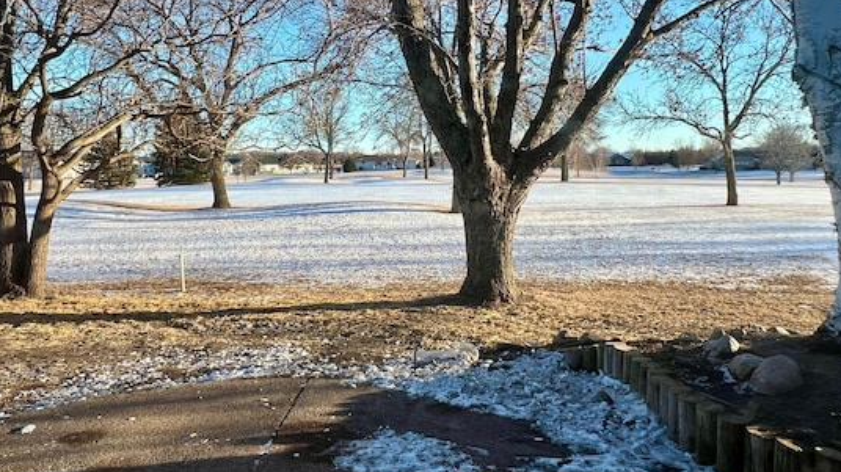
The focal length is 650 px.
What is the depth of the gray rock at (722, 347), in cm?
485.2
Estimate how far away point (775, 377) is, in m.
4.098
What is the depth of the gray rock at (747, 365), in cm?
434.4
